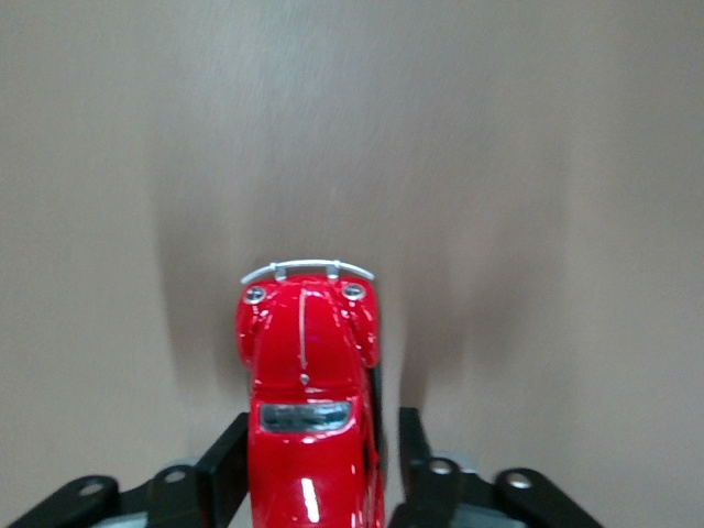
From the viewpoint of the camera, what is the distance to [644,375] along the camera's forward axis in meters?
0.155

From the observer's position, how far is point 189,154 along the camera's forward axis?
14.0 cm

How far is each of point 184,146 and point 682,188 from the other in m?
0.170

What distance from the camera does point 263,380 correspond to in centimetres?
12.4

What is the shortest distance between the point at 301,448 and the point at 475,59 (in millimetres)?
132

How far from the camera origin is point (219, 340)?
0.490 feet

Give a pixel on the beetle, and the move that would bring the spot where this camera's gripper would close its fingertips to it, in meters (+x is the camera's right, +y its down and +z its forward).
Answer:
(306, 385), offset (-0.004, -0.028, -0.041)

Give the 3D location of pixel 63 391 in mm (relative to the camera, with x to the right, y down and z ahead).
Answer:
(-104, 43, 150)

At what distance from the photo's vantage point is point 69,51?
135 mm

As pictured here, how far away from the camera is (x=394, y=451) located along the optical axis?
159 millimetres

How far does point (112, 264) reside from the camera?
5.69 inches

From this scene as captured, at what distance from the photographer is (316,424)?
0.395 feet

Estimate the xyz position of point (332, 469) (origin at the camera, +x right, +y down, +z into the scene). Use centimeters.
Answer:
(-0.6, 5.6, 11.9)

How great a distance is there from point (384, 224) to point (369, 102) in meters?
0.040

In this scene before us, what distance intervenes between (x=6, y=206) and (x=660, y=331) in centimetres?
23.2
